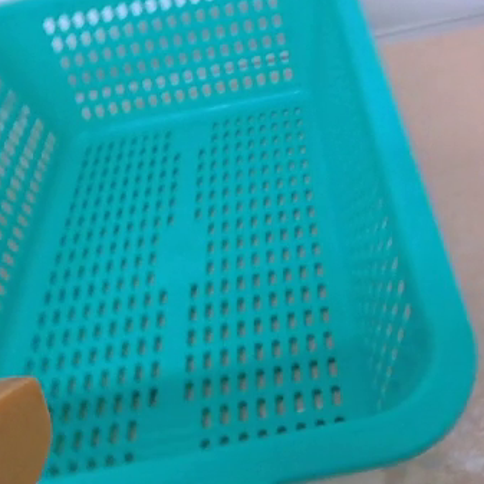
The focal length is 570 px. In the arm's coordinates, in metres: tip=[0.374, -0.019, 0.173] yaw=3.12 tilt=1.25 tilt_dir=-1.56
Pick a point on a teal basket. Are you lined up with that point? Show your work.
Teal basket: pixel (148, 201)
Where the gripper would land if it went straight down: below the picture
Gap right in the picture: about -0.142 m
Gap up in the picture: about 0.225 m
Picture right, in the arm's axes = (cos(yaw), sin(yaw)) = (cos(3.12), sin(3.12)) = (-1.000, 0.022)
Picture up, in the arm's axes = (-sin(yaw), cos(yaw)) = (-0.022, -1.000)
Move = gap right * picture right + gap up * picture up = -0.142 * (-1.000, 0.022) + 0.225 * (-0.022, -1.000) = (0.137, -0.228) m
Goal = tip + move = (0.374, -0.019) + (0.137, -0.228) = (0.511, -0.247) m
Distance to move = sqrt(0.137^2 + (-0.228)^2) = 0.266 m
Lined up (within 0.02 m)? 0.266 >= 0.02, so no
